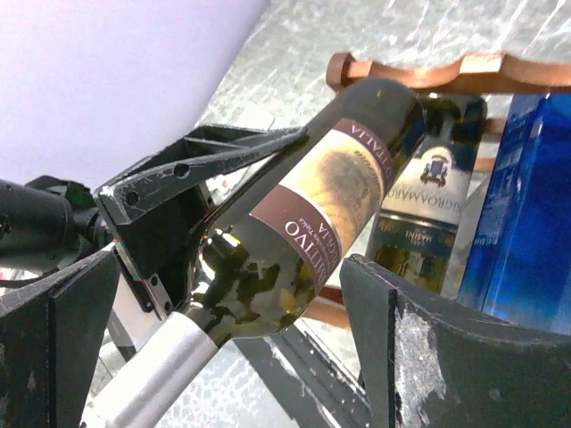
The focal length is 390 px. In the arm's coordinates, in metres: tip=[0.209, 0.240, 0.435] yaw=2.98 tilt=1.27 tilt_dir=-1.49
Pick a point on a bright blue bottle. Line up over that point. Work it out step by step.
Bright blue bottle: pixel (525, 276)
Spot straight below the gripper: (460, 313)
Error right in the image ~ 0.081 m
Error up in the image ~ 0.013 m
Image right, in the arm's axes = (cos(yaw), sin(yaw)) = (cos(2.98), sin(2.98)) = (-0.987, 0.161)
Image up, in the arm's axes = (-sin(yaw), cos(yaw)) = (-0.161, -0.987)
Move = error right * image right + error up * image up = 0.081 * (-0.987, 0.161) + 0.013 * (-0.161, -0.987) = (-0.082, 0.000) m
Goal = tip + move = (0.209, 0.240) + (-0.082, 0.000) = (0.127, 0.240) m
Length of the move = sqrt((-0.082)**2 + 0.000**2) = 0.082 m
Lined up to begin with (within 0.02 m)? 0.082 >= 0.02, so no
